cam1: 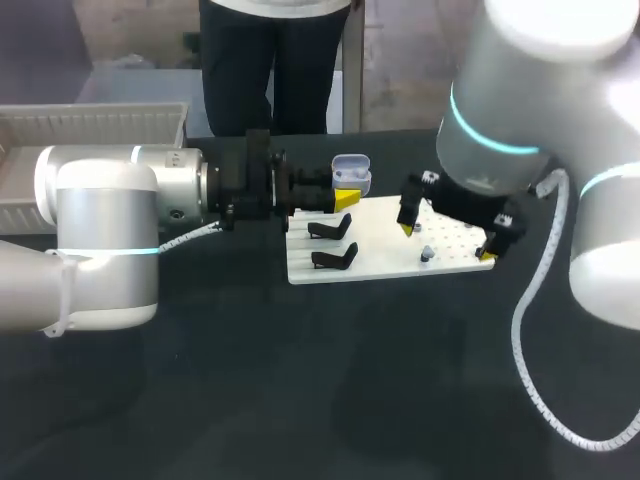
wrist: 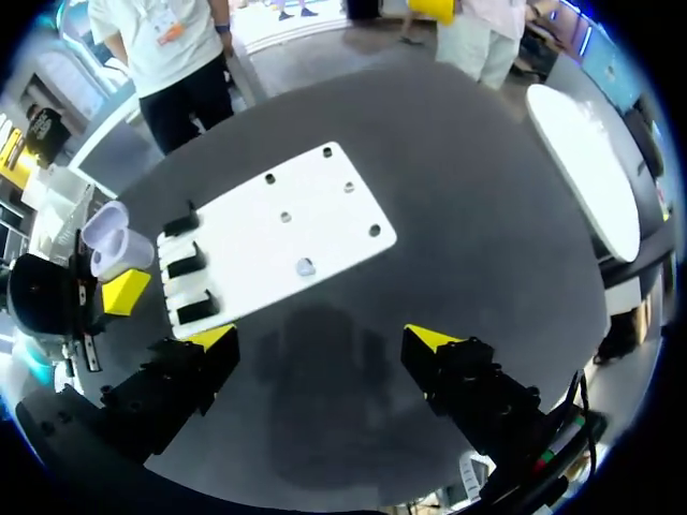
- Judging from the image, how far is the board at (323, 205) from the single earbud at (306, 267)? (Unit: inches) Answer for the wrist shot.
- ~3.0 inches
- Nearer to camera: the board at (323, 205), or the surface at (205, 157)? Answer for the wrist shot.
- The board at (323, 205)
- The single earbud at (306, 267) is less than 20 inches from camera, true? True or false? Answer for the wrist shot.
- True
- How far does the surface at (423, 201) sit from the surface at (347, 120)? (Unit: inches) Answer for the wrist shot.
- ~6.6 inches
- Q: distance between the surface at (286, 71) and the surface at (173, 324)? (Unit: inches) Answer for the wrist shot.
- ~79.2 inches
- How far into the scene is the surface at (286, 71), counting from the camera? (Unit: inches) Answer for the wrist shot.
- ~56.7 inches
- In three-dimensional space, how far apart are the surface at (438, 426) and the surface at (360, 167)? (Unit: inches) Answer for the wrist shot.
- ~12.8 inches
